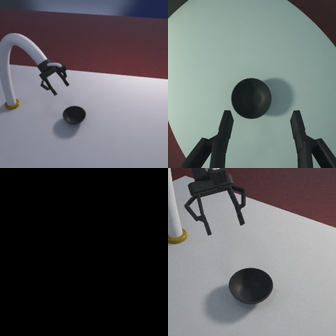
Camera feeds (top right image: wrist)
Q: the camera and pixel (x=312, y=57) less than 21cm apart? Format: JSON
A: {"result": false}
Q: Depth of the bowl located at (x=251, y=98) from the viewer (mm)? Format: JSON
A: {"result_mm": 386}
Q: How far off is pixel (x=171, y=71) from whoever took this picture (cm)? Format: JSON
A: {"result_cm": 50.3}
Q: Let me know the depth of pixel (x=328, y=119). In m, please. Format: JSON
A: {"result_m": 0.319}
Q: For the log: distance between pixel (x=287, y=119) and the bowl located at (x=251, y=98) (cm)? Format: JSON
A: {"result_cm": 15.5}
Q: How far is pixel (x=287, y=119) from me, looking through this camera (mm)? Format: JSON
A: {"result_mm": 353}
